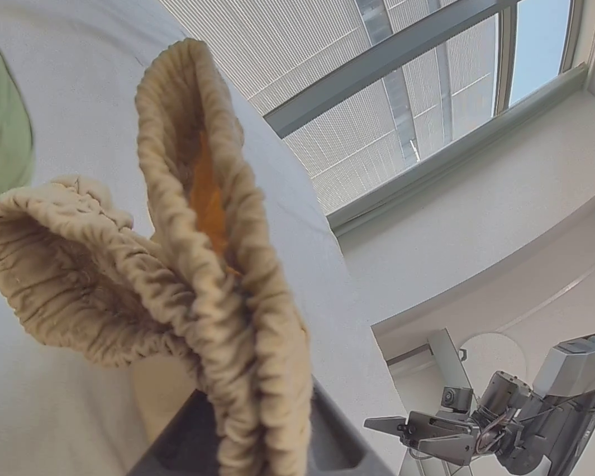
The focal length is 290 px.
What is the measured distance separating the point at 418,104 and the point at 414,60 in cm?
34.7

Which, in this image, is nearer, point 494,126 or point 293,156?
point 293,156

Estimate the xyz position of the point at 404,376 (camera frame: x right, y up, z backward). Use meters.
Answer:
(0.972, -1.233, -2.425)

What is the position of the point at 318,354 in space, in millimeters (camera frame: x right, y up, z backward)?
(43, -219, -532)

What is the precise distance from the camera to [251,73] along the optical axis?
4.055ft

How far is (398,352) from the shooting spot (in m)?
2.419

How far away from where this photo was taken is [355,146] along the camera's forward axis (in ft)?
5.915

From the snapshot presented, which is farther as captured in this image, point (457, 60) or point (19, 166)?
point (457, 60)

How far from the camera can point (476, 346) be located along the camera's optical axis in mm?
2256

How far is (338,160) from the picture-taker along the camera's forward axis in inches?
73.50

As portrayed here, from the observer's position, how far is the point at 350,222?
87.04 inches

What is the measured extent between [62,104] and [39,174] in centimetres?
9.7

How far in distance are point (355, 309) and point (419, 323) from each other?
170.1cm

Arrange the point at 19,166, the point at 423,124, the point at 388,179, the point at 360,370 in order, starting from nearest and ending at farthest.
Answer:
the point at 19,166, the point at 360,370, the point at 423,124, the point at 388,179

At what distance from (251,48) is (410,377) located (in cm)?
272.6

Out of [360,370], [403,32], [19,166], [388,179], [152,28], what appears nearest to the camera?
[19,166]

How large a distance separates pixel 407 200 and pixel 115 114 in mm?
2127

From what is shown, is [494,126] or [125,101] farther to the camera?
[494,126]

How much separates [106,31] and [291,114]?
1.196 meters

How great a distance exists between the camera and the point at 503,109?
78.92 inches

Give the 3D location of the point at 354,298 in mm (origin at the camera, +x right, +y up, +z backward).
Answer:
(229, -240, -1157)

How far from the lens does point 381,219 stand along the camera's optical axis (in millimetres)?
2190

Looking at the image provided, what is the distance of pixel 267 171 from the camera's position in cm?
85.3
